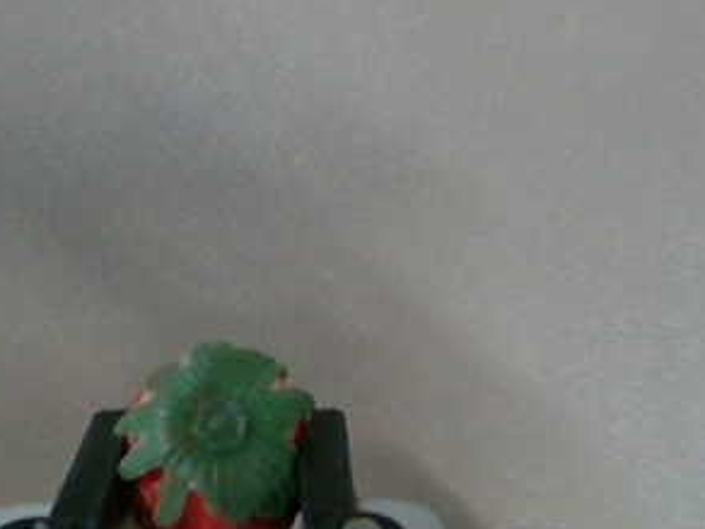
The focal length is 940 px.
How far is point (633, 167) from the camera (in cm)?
19.6
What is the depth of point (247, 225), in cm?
21.2
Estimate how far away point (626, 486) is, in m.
0.183
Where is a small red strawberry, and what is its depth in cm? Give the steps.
Pixel: (213, 426)
Edge pixels: (139, 396), (295, 506)
Span in pixels = sqrt((295 - 139)^2 + (506 - 396)^2) = 191 px
Physical span ≈ 2.8 cm
Distance = focal length * physical span / span in pixels = 940 * 2.8 / 191 = 13.8 cm
